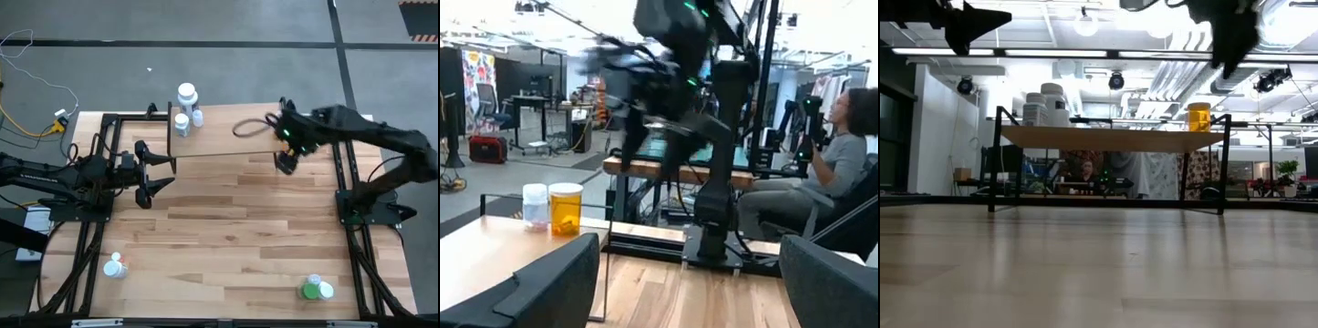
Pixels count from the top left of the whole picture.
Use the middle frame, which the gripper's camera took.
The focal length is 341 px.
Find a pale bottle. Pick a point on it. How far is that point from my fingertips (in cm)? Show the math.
Where the fingertips would meet: pixel (697, 251), depth: about 11.0 cm
Pale bottle: pixel (537, 206), depth: about 48.6 cm
Ahead = object depth - fingertip depth = 48.6 - 11.0 = 37.6 cm
Right of the fingertips: about -19.5 cm
Down from the fingertips: about 0.2 cm
Distance = sqrt(ahead^2 + right^2 + down^2) = sqrt(37.6^2 + (-19.5)^2 + 0.2^2) = 42.4 cm
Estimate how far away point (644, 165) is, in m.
1.885
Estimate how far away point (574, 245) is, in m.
0.092
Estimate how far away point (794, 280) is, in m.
0.097
